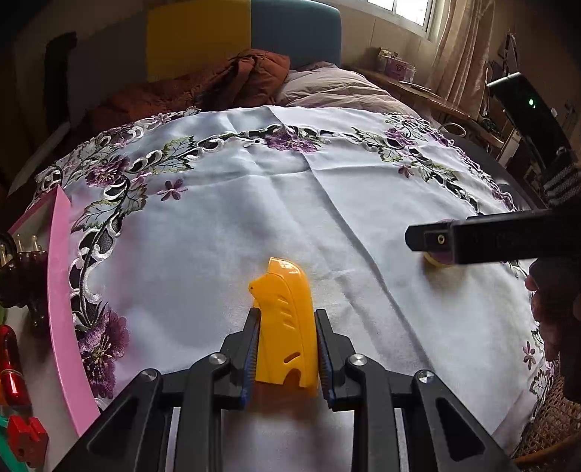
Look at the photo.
- What depth would a depth sensor at the camera report for the white embroidered tablecloth at (225,226) in cm? Return JSON.
- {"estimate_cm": 16.4}
- I'd like the distance from the camera to the pillow at (329,87). In cm, please. Return JSON.
- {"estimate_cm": 50.1}
- Distance of the point at (239,358) from the lens in cm? Return JSON.
- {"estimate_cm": 7.2}
- Is the point at (440,249) more remote from the camera than the point at (101,217)? Return JSON.
- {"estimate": false}
- How much greater is the camera distance to the point at (423,92) than to the point at (168,219) in cm? Return JSON.
- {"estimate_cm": 64.5}
